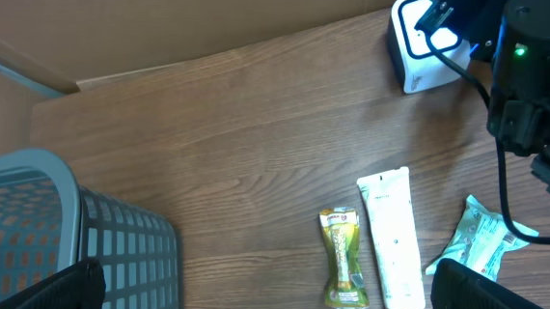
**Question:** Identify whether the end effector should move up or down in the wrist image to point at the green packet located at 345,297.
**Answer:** Down

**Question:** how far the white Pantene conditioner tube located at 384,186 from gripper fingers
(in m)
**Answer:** 0.392 m

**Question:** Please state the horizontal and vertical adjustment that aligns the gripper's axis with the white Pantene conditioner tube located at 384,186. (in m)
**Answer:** Right by 0.173 m, then down by 0.153 m

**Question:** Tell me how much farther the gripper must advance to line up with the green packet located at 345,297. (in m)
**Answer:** 0.210 m

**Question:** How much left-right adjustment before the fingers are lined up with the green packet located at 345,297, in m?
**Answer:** Right by 0.105 m

